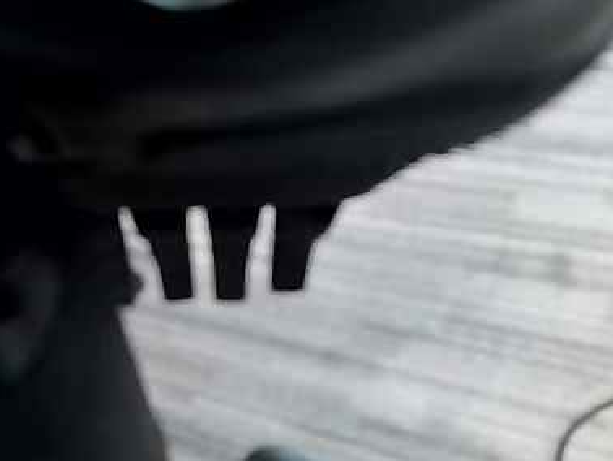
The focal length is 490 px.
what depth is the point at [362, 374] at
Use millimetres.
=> 531 millimetres
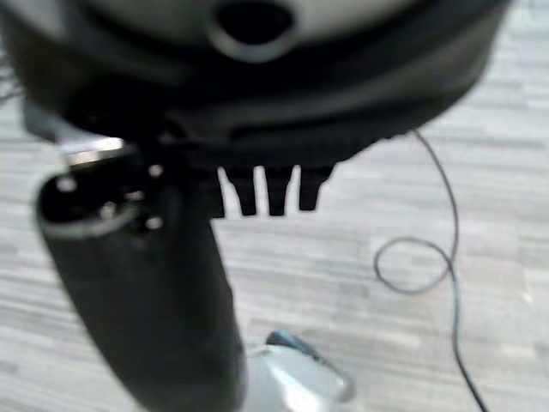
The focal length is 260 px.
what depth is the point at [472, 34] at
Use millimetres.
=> 42 millimetres
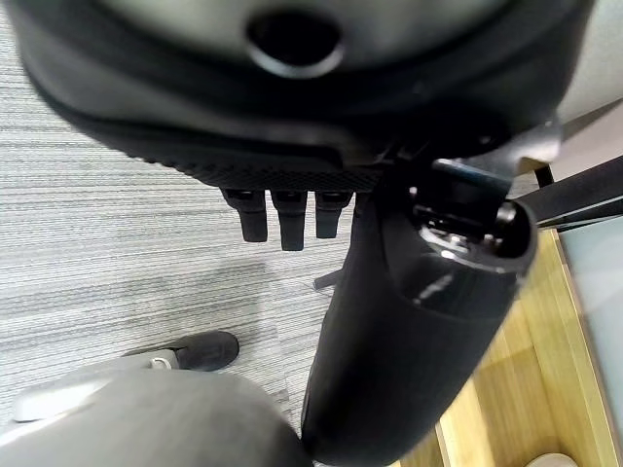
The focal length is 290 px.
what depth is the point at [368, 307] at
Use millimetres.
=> 61 millimetres
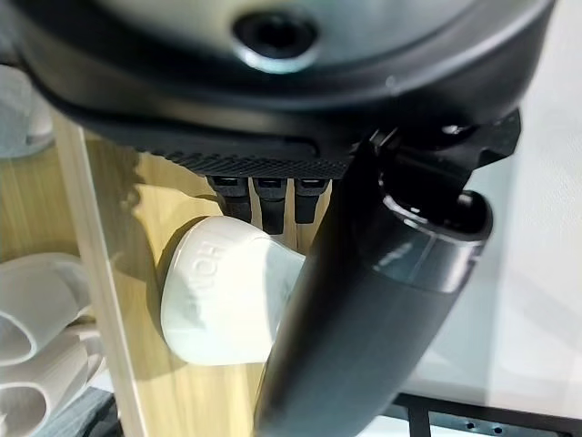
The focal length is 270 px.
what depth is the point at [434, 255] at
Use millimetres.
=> 50 millimetres
